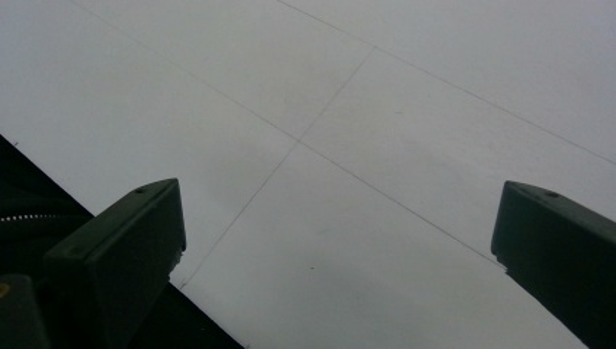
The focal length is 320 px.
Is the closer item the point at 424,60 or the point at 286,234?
the point at 286,234

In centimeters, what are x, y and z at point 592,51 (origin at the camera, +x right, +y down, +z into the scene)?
(20.0, -8.7, 22.0)

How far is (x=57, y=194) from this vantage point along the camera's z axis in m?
0.196

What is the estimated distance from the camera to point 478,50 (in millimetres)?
223

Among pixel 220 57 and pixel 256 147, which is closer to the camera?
pixel 256 147

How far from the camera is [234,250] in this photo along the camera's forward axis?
0.178m

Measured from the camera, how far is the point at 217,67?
22.7 cm

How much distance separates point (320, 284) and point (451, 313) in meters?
0.069

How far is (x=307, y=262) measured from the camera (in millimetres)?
174

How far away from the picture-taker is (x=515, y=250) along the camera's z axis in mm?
88

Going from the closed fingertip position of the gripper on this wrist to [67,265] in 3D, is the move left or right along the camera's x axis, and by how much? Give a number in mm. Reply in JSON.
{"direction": "left", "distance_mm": 50}

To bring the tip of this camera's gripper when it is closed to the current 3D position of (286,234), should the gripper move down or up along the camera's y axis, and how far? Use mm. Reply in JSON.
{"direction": "down", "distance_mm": 26}

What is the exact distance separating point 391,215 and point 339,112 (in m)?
0.075

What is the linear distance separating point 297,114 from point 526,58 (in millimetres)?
166

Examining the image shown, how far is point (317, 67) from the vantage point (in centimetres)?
22.3

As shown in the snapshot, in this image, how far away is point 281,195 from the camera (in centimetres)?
18.9

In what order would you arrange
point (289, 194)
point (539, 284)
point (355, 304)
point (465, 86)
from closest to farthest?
point (539, 284)
point (355, 304)
point (289, 194)
point (465, 86)

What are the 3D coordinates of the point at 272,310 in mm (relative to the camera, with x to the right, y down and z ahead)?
(-18, 71, 166)

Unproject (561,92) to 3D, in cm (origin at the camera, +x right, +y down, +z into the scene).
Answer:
(17.0, -5.5, 20.9)

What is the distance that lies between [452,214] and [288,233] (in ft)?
0.312

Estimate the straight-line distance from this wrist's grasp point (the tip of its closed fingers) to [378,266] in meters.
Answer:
0.079

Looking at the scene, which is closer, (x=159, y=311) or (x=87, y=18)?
(x=159, y=311)

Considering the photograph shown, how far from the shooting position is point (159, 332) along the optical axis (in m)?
0.164

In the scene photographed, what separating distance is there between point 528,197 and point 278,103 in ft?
0.529

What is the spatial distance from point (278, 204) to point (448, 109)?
0.127 meters

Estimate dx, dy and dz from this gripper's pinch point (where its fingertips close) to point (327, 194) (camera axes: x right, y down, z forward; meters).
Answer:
(0.003, 0.003, 0.076)

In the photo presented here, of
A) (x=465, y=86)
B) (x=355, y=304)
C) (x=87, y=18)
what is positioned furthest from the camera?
(x=87, y=18)
